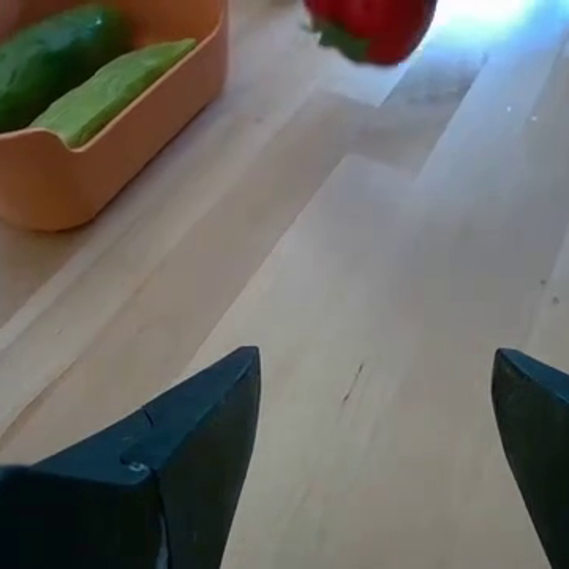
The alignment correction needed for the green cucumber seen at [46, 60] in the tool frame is 18.4 centimeters to the left and 8.2 centimeters up.
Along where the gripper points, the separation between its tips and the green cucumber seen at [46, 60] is 24.6 centimeters.
